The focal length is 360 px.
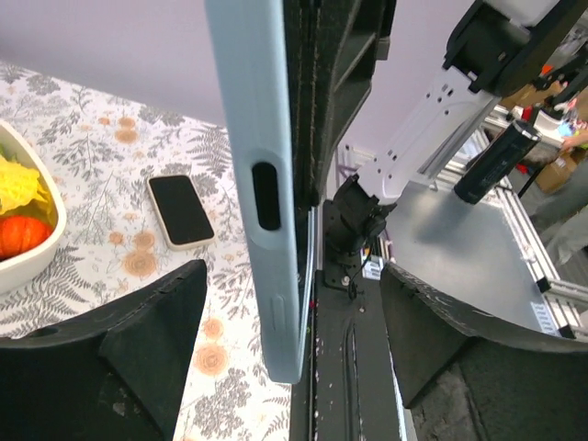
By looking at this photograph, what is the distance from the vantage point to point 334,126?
146mm

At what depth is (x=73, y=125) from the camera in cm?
63.6

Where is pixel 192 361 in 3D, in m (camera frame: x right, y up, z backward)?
(-0.129, -0.173, -0.449)

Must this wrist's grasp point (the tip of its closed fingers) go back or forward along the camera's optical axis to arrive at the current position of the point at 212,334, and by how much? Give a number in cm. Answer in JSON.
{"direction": "forward", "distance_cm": 32.9}

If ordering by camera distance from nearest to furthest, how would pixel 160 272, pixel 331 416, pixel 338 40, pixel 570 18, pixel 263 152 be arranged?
pixel 263 152 → pixel 338 40 → pixel 570 18 → pixel 331 416 → pixel 160 272

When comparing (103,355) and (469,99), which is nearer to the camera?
(103,355)

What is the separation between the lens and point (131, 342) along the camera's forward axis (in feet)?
0.27

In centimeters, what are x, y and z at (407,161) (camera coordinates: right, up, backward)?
(15.3, 8.5, -48.7)

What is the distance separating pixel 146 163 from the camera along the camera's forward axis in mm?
633

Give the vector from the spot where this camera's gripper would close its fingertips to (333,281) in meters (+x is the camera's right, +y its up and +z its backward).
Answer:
(0.064, -0.075, -0.440)

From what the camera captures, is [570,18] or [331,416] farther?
[331,416]

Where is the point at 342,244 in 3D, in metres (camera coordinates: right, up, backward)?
(0.081, -0.036, -0.624)

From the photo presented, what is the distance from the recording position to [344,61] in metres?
0.13

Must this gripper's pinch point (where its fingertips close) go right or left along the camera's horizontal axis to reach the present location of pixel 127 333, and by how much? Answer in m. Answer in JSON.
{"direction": "left", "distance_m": 0.036}

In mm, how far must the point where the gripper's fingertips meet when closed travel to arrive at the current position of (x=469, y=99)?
372

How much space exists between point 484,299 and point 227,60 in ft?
2.45

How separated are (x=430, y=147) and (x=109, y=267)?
463 mm

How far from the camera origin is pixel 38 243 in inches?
16.19

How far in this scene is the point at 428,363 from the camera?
3.73 inches

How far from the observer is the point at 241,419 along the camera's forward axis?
1.391 feet

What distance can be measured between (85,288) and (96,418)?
0.46m

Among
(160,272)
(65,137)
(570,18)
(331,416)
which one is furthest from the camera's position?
(65,137)

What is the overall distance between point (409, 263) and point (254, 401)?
1.275 feet

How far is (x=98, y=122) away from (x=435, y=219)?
0.71m

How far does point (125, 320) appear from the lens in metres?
0.08

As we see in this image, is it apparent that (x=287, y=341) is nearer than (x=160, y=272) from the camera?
Yes

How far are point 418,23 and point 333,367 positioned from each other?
24.60 inches
